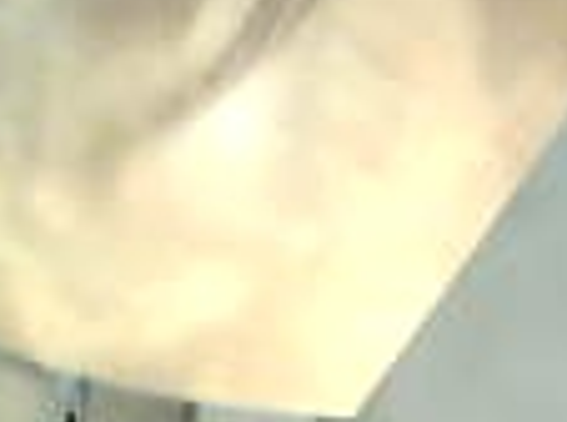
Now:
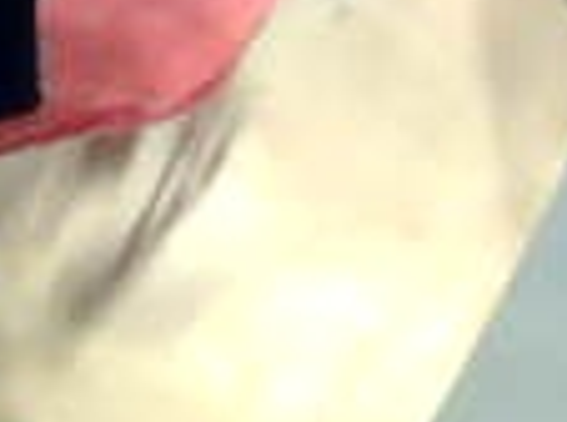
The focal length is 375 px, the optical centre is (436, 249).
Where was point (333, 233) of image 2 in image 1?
[285, 160]
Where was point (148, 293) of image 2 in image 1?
[111, 218]
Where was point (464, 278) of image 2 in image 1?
[440, 211]
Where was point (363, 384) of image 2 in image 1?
[327, 307]
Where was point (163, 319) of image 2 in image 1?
[126, 240]
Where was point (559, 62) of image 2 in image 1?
out of view
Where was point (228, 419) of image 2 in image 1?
[194, 329]
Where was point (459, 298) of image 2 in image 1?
[433, 231]
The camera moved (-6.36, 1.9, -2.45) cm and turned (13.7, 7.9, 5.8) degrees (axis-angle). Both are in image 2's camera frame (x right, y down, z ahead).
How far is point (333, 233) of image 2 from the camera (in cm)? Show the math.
In image 1: (285, 160)
Lens distortion: too large to triangulate
Depth ≈ 24.6 cm
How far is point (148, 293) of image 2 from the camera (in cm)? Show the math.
In image 1: (111, 218)
Lens distortion: too large to triangulate
Depth ≈ 18.4 cm
